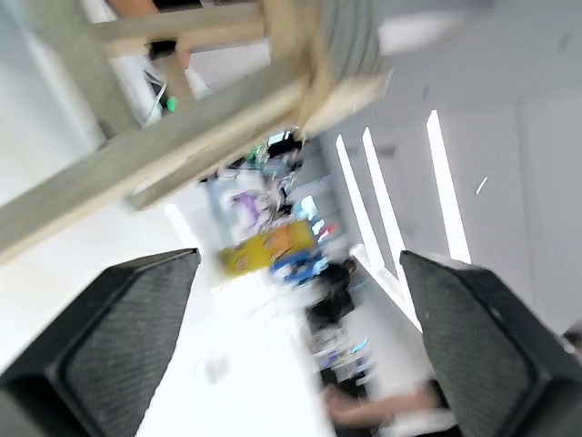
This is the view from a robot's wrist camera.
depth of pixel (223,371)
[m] 0.376 metres.
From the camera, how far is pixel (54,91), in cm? 25.2 centimetres.
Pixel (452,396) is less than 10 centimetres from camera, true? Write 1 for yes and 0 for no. 1
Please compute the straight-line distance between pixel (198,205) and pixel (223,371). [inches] 12.6 inches.
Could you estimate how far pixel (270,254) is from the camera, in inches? 21.2 inches.
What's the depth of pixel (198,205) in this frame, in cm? 55.2 centimetres.
